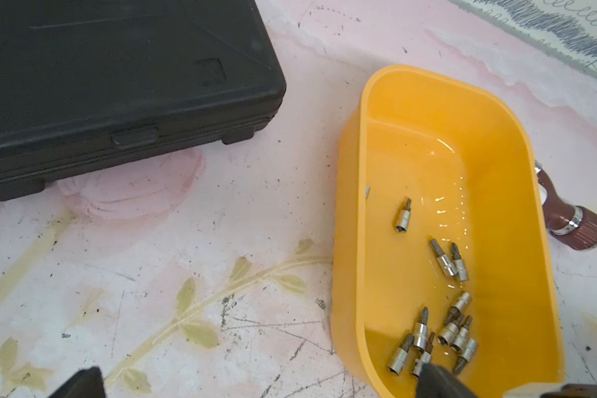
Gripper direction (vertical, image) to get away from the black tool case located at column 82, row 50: down.
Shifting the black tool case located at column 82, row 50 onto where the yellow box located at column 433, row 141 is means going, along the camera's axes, 29 cm right, 3 cm down and 13 cm forward.
